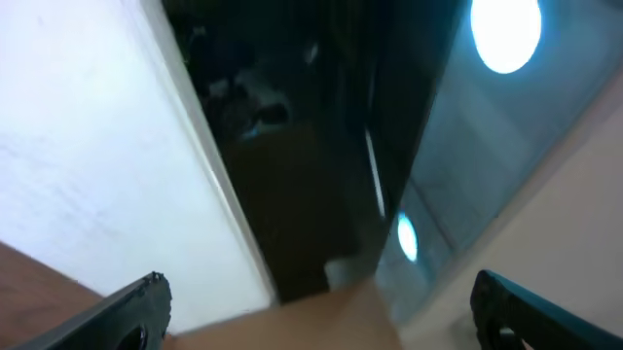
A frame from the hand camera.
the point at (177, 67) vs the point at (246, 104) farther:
The point at (246, 104)
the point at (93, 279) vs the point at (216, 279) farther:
The point at (216, 279)
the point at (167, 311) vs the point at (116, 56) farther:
The point at (116, 56)
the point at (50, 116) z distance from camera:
15.2 in
